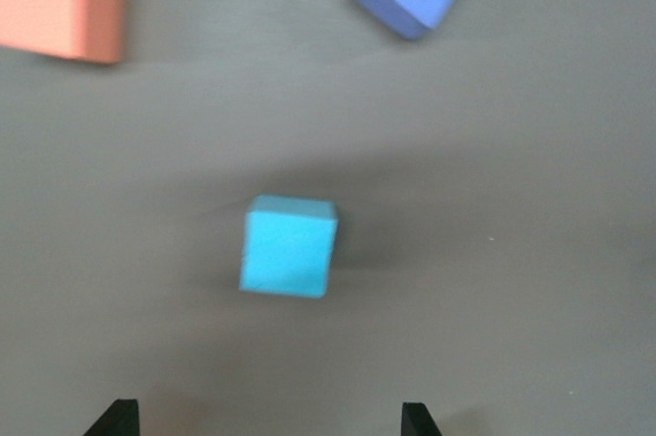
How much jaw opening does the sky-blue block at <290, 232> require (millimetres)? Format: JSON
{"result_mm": 62}
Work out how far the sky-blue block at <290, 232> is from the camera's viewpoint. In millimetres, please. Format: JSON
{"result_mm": 315}
